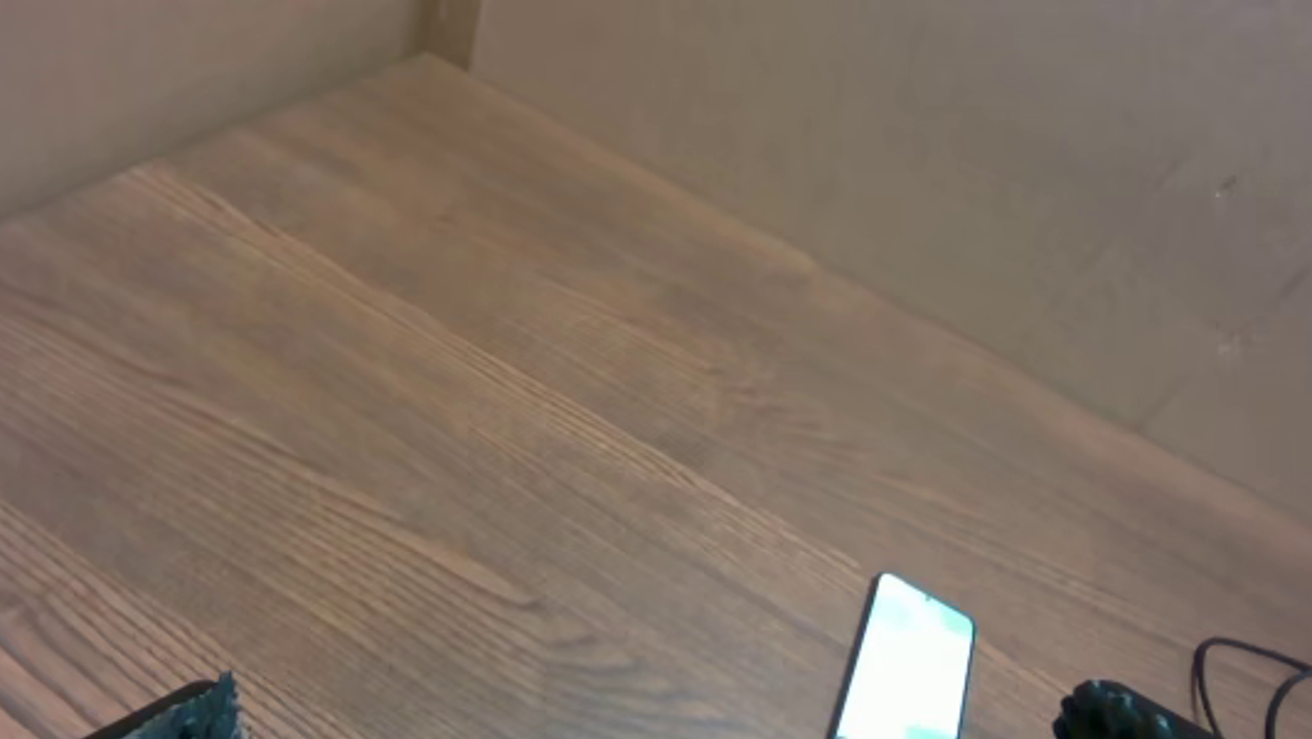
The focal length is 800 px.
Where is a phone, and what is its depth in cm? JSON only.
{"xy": [902, 705], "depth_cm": 49.5}
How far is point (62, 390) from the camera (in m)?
0.473
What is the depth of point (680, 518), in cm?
55.2
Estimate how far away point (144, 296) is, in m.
0.540
